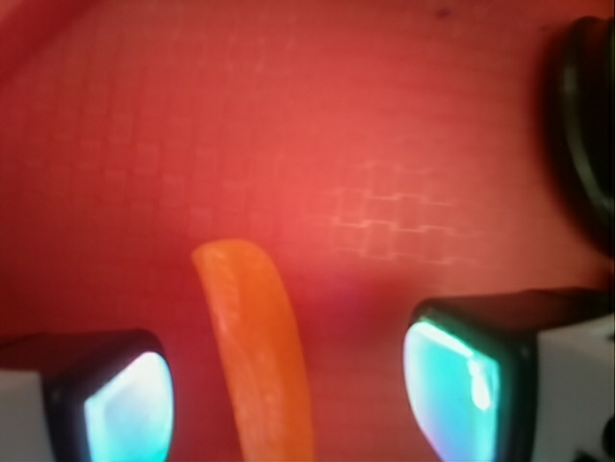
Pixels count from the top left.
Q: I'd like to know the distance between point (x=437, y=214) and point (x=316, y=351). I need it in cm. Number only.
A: 5.2
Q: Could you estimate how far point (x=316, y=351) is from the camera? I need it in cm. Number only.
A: 8.7
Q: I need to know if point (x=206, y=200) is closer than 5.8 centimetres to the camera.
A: nope
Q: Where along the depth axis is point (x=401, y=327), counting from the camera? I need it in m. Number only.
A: 0.089
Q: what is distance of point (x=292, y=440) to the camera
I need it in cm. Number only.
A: 7.4
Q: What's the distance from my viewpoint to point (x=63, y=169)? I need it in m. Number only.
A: 0.084
